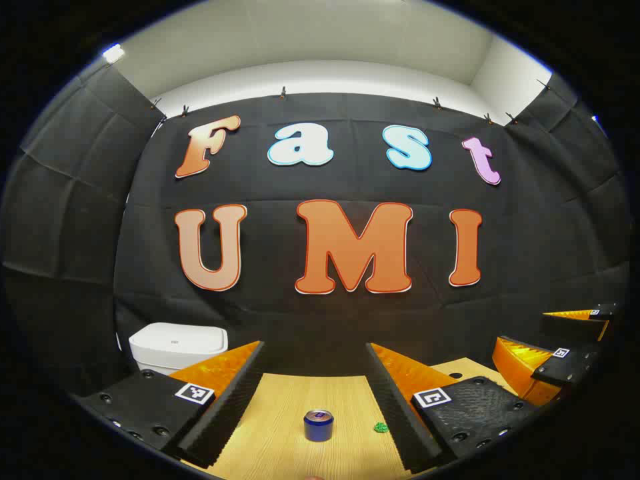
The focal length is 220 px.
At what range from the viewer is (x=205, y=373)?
8.8 centimetres

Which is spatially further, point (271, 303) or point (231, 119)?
point (231, 119)

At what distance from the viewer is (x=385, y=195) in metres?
0.69

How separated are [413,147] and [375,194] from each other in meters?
0.29

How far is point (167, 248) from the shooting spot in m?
0.72

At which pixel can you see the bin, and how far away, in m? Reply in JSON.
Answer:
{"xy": [177, 346], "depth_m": 0.308}

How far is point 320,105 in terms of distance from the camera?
2.634ft

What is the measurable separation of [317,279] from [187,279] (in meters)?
0.51

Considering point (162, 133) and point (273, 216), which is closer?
point (273, 216)

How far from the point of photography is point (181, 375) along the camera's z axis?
0.08 metres

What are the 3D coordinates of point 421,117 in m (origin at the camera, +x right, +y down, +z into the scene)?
(0.456, -0.621, 0.728)

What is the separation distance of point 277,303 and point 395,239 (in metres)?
0.45

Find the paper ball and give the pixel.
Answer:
(380,427)

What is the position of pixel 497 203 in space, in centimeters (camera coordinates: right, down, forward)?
(72.5, -17.1, 63.6)

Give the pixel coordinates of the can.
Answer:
(317,425)

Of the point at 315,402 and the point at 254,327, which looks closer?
the point at 315,402

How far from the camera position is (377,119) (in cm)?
74.4

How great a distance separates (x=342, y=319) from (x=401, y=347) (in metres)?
0.26

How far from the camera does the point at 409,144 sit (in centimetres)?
70.7

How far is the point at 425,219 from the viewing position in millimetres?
648

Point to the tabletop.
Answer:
[282,414]
